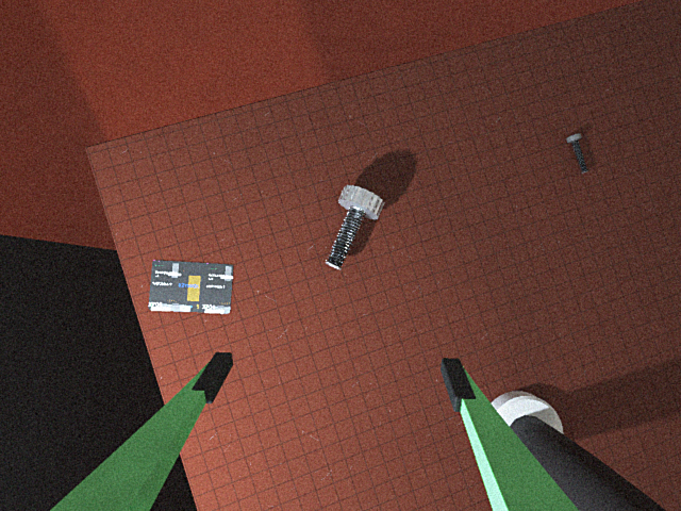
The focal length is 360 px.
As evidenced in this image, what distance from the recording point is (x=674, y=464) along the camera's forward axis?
1.427 feet

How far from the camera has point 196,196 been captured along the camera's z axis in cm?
39.6

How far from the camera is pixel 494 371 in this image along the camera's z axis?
41.9 centimetres

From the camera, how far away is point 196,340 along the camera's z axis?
387 millimetres

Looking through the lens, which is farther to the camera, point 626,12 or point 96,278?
point 96,278

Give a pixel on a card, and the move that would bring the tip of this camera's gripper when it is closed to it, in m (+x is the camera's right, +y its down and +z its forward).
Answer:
[190,286], offset (-0.161, -0.011, 0.238)

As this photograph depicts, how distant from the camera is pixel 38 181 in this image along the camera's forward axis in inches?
48.25

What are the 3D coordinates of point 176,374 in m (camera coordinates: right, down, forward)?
(-0.177, 0.128, 0.383)

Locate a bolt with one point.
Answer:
(358, 209)

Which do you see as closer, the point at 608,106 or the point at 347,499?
the point at 347,499

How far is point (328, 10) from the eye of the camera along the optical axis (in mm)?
1366

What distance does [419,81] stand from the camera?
1.411ft

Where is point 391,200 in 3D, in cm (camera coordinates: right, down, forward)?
(5.9, -6.4, 41.8)

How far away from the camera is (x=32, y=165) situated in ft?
4.02

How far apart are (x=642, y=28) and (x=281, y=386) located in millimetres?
643

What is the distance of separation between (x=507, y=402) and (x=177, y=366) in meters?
0.37

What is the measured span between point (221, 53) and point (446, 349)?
1.36 meters

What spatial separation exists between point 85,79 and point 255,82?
0.59m

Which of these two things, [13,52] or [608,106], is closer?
[608,106]
